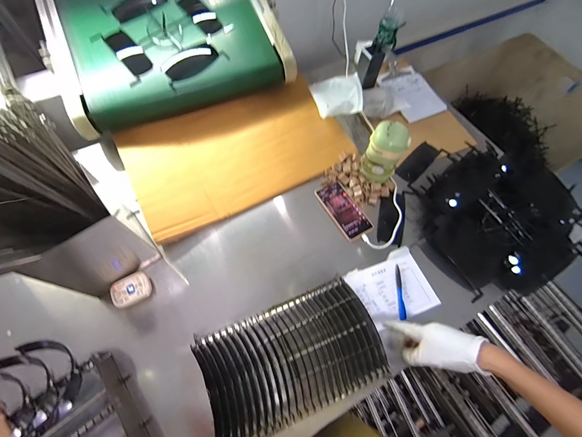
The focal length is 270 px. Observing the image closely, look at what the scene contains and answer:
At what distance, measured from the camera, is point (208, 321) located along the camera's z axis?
24.36 inches

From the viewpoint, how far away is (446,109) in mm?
853

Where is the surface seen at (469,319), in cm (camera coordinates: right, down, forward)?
(44.1, 24.8, 67.9)

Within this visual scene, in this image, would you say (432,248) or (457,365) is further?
(432,248)

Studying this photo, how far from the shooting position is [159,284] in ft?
2.021

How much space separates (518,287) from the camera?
713 mm

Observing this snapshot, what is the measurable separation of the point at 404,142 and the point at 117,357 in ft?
2.482

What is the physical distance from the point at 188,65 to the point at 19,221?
21.31 inches

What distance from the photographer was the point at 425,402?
2.632ft

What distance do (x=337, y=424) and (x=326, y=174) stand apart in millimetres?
568

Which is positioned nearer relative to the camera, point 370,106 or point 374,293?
point 374,293

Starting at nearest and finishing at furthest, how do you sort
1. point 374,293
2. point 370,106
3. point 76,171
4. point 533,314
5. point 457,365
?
point 457,365, point 76,171, point 374,293, point 533,314, point 370,106

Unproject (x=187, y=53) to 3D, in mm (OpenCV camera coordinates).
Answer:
(-281, -444, 742)

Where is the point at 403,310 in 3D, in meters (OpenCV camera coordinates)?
(0.241, 0.196, 0.588)

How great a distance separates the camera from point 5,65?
716 mm

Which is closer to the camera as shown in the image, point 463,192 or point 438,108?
point 463,192

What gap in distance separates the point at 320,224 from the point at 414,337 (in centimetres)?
31.5

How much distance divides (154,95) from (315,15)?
0.675 m

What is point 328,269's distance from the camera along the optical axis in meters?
0.658

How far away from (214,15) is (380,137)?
588 mm

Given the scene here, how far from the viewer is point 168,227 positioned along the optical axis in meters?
0.634

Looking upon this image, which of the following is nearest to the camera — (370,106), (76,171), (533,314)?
(76,171)

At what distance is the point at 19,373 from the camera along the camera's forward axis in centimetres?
44.7
